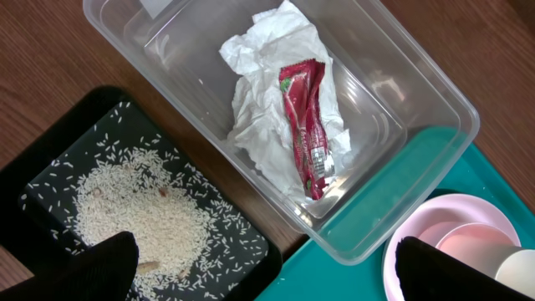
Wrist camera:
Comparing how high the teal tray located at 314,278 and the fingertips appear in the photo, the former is lower.
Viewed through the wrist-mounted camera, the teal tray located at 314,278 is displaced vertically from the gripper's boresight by 21.4 centimetres down.
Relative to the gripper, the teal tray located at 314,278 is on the right.
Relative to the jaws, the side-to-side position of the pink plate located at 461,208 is 24.8 centimetres right.
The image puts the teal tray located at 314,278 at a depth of 33.1 centimetres.
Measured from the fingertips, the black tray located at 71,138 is 30.0 centimetres away.
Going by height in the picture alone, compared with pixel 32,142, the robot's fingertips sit lower.
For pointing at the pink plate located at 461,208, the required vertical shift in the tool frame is down.
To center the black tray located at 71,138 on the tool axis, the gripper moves 21.8 centimetres left and 4.5 centimetres down.
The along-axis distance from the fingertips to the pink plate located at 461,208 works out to 20.8 centimetres.
